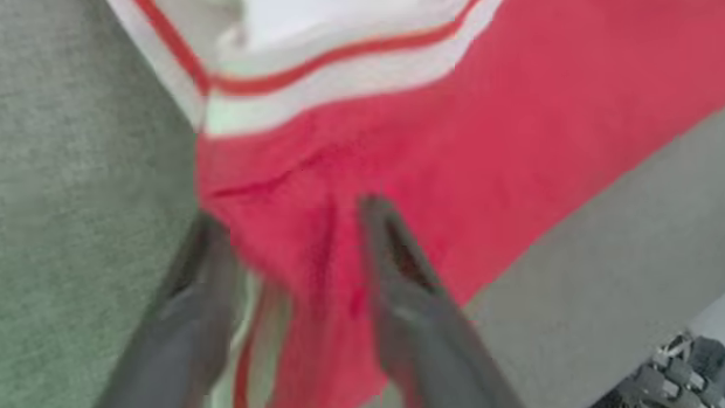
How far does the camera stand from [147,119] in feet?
0.400

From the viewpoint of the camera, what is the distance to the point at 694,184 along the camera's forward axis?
0.808ft

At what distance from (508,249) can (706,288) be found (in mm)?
128

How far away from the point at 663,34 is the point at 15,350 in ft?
0.772

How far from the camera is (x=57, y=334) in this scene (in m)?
0.116

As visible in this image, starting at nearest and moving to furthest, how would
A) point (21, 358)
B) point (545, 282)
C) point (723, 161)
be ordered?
point (21, 358) → point (545, 282) → point (723, 161)

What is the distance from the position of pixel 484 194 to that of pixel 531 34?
54 mm

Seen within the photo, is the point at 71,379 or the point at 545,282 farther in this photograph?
the point at 545,282

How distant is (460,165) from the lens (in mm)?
162

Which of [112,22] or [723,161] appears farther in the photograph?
[723,161]

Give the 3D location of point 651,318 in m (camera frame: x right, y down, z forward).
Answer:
(0.108, 0.042, 0.235)

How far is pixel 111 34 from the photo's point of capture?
4.59 inches

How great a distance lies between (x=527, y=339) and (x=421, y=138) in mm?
85

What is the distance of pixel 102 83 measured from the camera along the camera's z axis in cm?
11.6

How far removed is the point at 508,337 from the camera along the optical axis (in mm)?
192

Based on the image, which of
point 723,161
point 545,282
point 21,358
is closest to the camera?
point 21,358

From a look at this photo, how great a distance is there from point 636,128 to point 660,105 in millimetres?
19

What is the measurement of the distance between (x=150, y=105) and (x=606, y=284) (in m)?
0.171

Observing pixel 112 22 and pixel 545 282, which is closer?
pixel 112 22

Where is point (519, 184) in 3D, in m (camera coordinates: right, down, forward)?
(0.046, -0.007, 0.178)

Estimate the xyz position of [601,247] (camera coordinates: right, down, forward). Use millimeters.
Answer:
(83, 14, 215)

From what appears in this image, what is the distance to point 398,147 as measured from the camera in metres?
0.142

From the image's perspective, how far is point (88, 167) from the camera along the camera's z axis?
116mm
